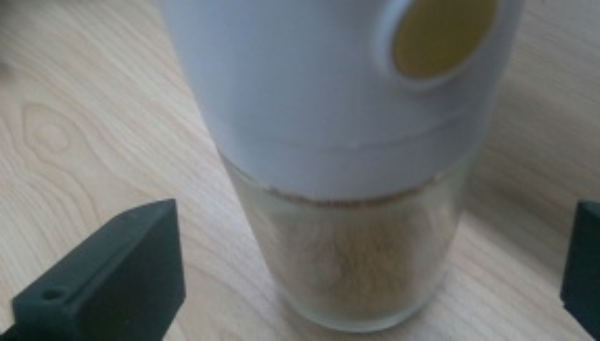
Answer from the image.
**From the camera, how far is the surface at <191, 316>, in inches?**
roughly 6 in

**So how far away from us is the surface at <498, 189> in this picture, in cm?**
roughly 15 cm

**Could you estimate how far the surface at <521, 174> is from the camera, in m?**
roughly 0.16 m

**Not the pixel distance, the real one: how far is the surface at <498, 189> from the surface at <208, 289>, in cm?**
roughly 10 cm

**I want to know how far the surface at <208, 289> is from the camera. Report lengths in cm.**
roughly 15 cm

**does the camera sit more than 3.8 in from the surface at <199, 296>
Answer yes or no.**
yes

